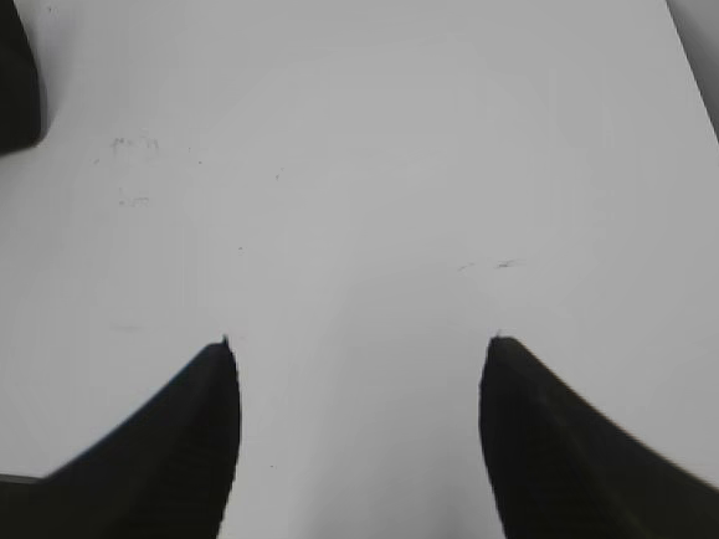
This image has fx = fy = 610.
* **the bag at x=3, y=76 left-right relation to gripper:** left
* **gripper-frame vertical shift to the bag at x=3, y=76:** up by 20 millimeters
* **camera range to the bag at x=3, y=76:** 395 millimeters
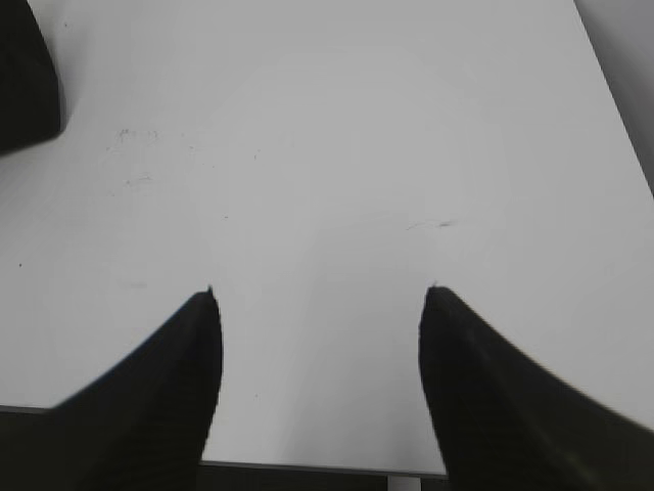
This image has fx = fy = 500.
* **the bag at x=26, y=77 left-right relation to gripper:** left
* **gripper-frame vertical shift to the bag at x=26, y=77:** up by 16 millimeters
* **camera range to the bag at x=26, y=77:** 395 millimeters
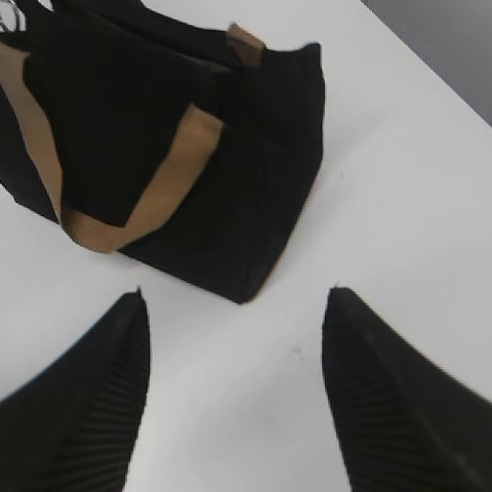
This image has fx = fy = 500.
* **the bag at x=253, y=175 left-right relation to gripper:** right
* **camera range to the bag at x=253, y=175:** 344 millimeters
